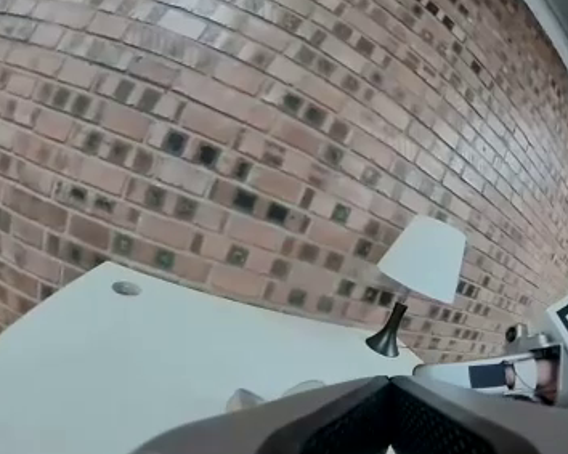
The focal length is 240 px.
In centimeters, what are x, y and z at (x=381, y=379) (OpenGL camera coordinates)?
(3.9, -6.9, -8.9)

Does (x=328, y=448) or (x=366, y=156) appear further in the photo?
(x=366, y=156)

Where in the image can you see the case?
(246, 397)

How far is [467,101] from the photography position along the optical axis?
0.577 m

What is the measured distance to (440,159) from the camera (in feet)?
1.965

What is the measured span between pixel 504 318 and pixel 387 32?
1.257m

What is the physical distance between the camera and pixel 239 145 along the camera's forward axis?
0.548 metres

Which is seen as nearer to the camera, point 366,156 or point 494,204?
point 366,156

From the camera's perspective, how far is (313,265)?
0.605 m

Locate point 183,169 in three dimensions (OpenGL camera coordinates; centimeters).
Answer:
(-21.8, 12.2, -54.4)

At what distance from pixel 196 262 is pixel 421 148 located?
0.643 metres

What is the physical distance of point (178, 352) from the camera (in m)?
0.357

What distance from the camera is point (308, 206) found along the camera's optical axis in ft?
1.911

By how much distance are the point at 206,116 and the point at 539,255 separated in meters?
1.453

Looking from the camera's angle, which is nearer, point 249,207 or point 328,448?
point 328,448

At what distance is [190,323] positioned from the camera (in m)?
0.443

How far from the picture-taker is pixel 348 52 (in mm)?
531

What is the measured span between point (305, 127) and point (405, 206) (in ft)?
1.095
